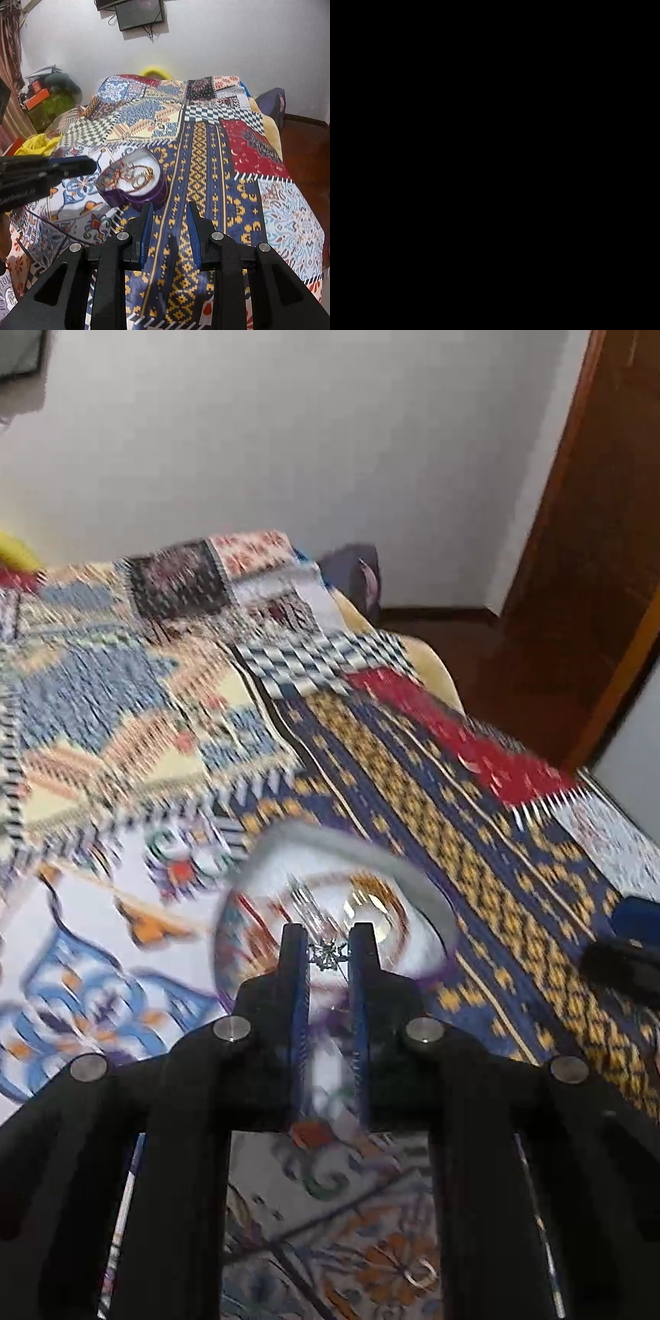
Who's farther from the camera here, pixel [244, 139] or the round jewelry box at [134, 178]?
Answer: Pixel [244, 139] sits farther back.
How far apart are the patchwork bedspread at [223, 152] and the round jewelry box at [134, 178] in real space, point to point?
Answer: Approximately 14.6 cm.
Kindly provide the distance between pixel [134, 281] and pixel [267, 240].
Answer: Looks like 15.3 cm.
camera distance: pixel [204, 225] less than the patchwork bedspread at [223, 152]?
Answer: yep
Does the camera see pixel [175, 47] from a shorter distance than pixel [168, 215]?
Answer: nope
